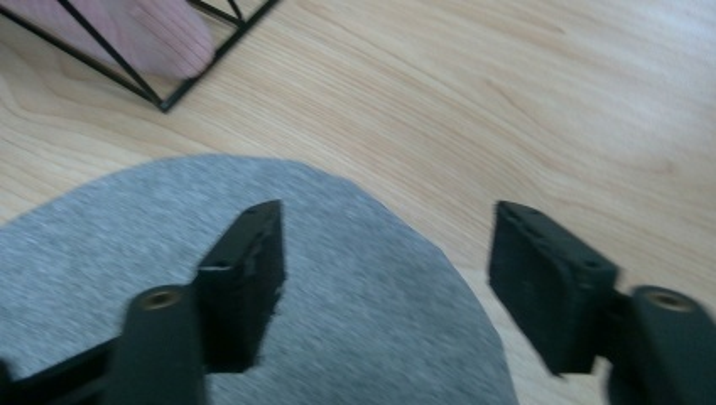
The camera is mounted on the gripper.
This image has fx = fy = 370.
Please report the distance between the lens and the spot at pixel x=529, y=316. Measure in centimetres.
Maybe 7.9 centimetres.
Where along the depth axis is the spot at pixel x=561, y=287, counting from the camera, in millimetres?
69 millimetres.
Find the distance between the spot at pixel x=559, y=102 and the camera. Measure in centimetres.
I'd estimate 18.8 centimetres.
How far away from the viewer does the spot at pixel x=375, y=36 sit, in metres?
0.201 metres from the camera.
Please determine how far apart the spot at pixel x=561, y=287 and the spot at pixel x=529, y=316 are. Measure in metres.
Just about 0.014 metres.
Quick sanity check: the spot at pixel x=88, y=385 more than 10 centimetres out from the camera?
no
